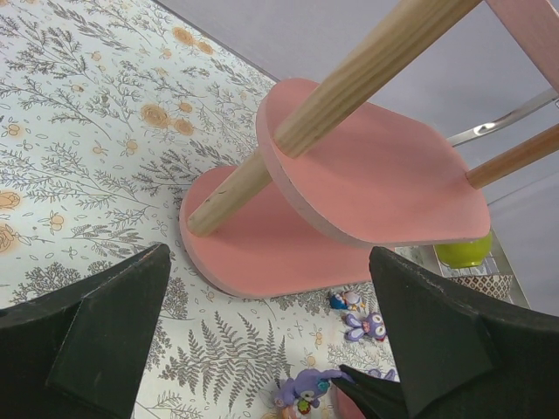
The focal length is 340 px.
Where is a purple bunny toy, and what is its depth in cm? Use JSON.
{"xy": [303, 390], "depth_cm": 35.0}
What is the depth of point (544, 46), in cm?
14.8
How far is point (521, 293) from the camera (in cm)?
73.4
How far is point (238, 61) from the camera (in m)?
0.64
